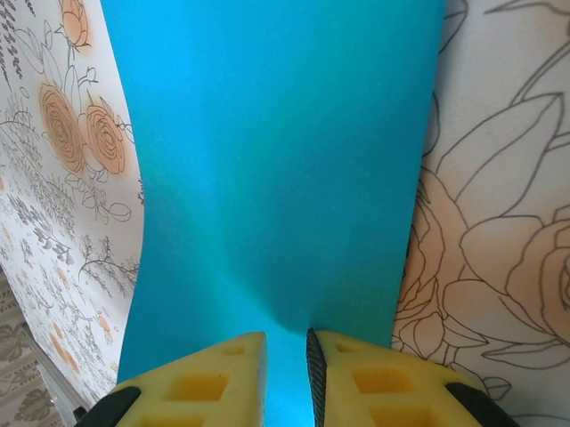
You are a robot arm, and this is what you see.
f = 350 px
Question: What left-right and up-down translation of the end effector aligns it with the thin cyan-blue paper sheet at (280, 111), leaving depth alone in centimetres? Number only. Count right and down as positive.
Answer: (-0.3, -6.0)

Question: Along the line the hand is pointing, how far ahead of the fingertips does the thin cyan-blue paper sheet lie in centimetres? Number only.
Answer: 0.5

